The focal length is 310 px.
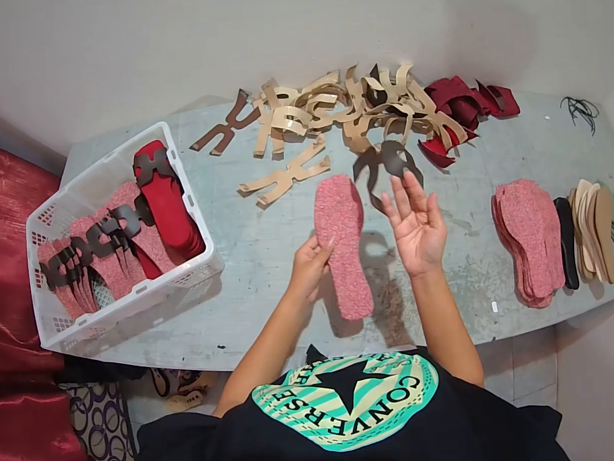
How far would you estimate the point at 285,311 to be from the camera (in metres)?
0.449

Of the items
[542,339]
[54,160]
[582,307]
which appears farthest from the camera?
[542,339]

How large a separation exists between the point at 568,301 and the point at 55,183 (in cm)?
155.0

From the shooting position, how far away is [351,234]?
0.514 metres

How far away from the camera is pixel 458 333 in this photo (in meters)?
0.364

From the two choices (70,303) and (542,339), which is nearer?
(70,303)

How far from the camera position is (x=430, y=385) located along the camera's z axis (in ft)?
0.829

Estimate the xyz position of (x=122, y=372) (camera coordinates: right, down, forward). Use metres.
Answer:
(-0.906, 0.708, 1.217)

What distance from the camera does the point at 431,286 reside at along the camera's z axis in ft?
1.238

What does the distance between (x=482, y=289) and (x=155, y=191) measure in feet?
2.332

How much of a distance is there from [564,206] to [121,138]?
4.087 ft

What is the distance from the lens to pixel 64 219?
0.623 metres

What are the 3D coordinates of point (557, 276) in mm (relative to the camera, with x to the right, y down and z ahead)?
(564, 106, 524)

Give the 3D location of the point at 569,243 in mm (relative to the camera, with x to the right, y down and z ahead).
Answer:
(648, 37, 561)

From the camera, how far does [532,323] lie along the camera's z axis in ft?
1.765

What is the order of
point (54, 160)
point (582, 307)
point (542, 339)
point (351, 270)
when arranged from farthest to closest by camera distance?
point (542, 339), point (54, 160), point (582, 307), point (351, 270)

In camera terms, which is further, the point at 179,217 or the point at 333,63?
the point at 333,63

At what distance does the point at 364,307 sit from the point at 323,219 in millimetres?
160

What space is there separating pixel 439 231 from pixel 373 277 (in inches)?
10.41

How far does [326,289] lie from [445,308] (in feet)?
0.936

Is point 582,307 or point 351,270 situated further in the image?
point 582,307

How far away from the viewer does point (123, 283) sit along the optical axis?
1.918 ft

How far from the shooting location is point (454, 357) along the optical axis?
357 millimetres
